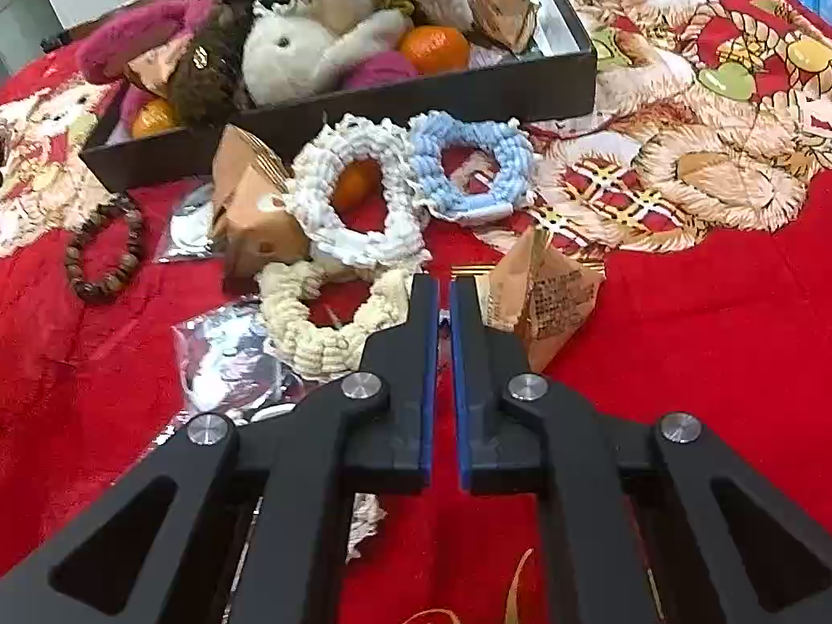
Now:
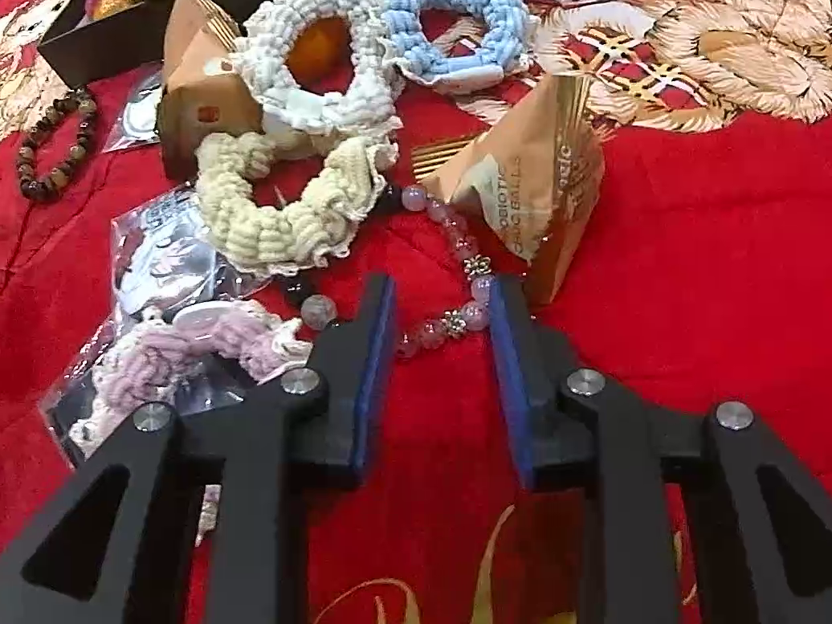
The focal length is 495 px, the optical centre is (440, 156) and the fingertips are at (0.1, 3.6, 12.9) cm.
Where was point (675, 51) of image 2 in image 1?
[657, 176]
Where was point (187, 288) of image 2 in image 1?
[256, 392]
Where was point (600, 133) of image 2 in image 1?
[593, 258]
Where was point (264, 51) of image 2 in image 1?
[313, 194]
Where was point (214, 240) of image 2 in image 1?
[281, 353]
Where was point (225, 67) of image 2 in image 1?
[276, 203]
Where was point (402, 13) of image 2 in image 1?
[427, 158]
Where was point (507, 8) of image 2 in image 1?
[515, 149]
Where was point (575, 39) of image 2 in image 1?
[572, 171]
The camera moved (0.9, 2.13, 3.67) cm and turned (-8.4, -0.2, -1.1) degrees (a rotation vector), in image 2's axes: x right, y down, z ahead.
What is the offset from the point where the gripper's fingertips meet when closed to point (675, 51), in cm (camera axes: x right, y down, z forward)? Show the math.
In image 1: (657, 176)
Lens distortion: too large to triangulate
Depth: about 17.6 cm
Right of the camera: about 9.3 cm
Down from the camera: about -4.1 cm
From the fingertips = (right, down, depth) - fingertips = (9.3, -4.1, 17.6) - (0.1, 3.6, 12.9) = (9.2, -7.7, 4.7) cm
Is that point where the fingertips would close? no
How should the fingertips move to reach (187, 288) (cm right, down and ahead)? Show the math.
In image 1: (256, 392)
Lens distortion: large, but it has little effect on this depth
Without the rotation = (256, 392) rotated by (8.4, 0.2, 1.1) degrees = (264, 305)
Parallax in x = 264 - 187 = 77 px
Pixels from centre = 264 - 440 = -176 px
Depth = (focal length * move right - pixels from centre * move ahead) / parallax = (495 * 0.9 - (-176) * 3.67) / 77 = (445.5 - (-645.92)) / 77 = 1091.42 / 77 = 14.2 cm
Right of the camera: about -8.2 cm
Down from the camera: about 4.3 cm
From the fingertips = (right, down, depth) - fingertips = (-8.2, 4.3, 14.2) - (0.1, 3.6, 12.9) = (-8.3, 0.7, 1.3) cm
Is that point where the fingertips would close? no
